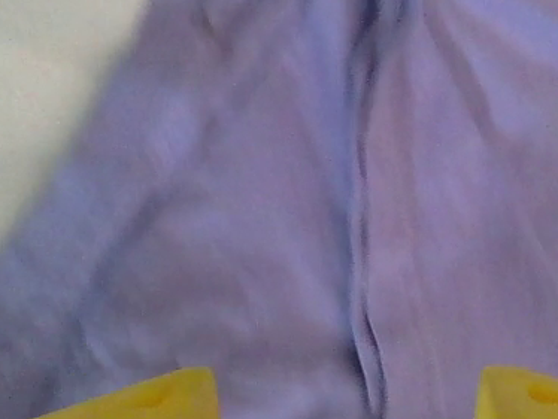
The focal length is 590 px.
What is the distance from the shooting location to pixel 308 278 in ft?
0.595

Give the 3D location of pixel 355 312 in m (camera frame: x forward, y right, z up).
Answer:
(0.188, 0.025, -0.033)

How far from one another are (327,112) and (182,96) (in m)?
0.045

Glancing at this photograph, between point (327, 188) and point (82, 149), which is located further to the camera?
point (327, 188)

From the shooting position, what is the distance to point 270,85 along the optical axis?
6.87 inches

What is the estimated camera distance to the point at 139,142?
16.1cm

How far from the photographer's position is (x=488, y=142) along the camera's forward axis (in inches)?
8.13

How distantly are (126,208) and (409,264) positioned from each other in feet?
0.305

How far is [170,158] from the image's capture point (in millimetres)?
164

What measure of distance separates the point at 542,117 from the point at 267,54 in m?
0.113

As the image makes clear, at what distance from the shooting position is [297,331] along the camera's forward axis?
0.181m

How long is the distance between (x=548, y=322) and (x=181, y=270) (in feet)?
0.474

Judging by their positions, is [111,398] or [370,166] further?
[370,166]

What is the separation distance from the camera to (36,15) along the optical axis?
0.150 metres

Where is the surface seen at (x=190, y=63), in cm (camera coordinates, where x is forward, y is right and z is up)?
(16.5, -2.5, 4.1)

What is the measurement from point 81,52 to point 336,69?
74 mm

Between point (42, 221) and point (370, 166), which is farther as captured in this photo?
point (370, 166)

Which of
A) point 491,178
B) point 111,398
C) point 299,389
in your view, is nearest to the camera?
point 111,398

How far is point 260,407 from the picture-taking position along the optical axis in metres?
0.177

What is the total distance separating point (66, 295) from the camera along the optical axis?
0.512 ft

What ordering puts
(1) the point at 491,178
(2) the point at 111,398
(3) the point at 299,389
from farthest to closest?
(1) the point at 491,178, (3) the point at 299,389, (2) the point at 111,398

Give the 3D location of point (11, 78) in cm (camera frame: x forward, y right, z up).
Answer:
(14.9, -6.5, 3.2)

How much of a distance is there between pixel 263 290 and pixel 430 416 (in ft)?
0.254
